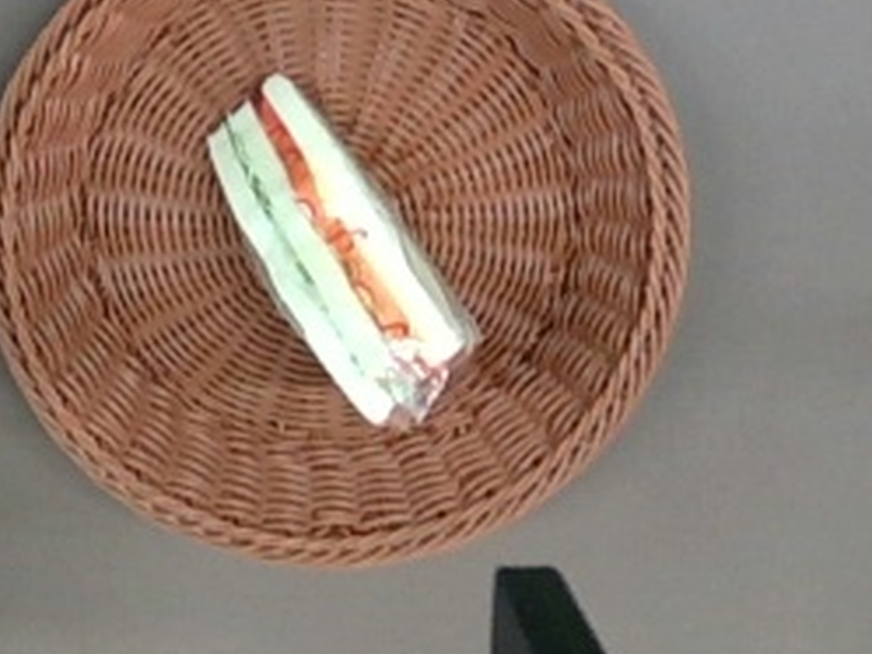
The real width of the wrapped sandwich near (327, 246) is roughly 58 mm.
